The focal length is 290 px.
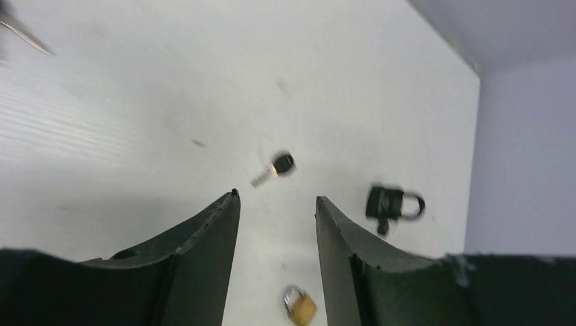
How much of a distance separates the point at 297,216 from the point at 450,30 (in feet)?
1.87

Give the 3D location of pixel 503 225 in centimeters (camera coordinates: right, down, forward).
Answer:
(52.9, 14.4, 70.8)

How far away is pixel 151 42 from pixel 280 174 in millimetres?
193

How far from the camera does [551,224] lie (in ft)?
2.12

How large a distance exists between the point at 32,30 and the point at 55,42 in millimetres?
14

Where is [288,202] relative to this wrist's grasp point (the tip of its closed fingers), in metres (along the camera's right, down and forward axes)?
(0.008, 0.028, 0.220)

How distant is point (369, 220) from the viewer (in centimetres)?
47.5

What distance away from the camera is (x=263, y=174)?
1.132 ft

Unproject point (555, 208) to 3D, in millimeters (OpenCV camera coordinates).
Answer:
(599, 92, 645)

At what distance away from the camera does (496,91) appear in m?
0.78

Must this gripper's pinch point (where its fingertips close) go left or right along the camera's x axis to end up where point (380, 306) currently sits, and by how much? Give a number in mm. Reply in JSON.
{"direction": "right", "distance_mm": 22}

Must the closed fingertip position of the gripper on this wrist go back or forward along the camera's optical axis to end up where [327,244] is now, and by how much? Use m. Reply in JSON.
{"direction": "back", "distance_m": 0.045}

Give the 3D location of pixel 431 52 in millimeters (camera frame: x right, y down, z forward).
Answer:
(298, -234, 598)

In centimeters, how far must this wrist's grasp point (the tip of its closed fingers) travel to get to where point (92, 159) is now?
18.1

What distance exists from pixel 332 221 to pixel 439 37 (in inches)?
26.27

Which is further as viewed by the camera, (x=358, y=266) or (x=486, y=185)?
(x=486, y=185)

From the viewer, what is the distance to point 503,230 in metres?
0.71

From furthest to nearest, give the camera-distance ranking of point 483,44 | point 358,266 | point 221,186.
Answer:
point 483,44, point 221,186, point 358,266

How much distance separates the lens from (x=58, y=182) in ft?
0.74

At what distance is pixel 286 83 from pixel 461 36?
53.6 cm

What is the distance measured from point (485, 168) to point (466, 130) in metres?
0.13

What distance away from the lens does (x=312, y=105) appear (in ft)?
1.29

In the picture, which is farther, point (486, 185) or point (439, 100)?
point (486, 185)

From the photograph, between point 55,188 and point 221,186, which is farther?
point 221,186

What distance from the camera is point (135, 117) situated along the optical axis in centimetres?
26.0

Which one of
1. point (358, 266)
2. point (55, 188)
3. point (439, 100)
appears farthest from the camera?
point (439, 100)

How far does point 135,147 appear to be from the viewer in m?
0.26
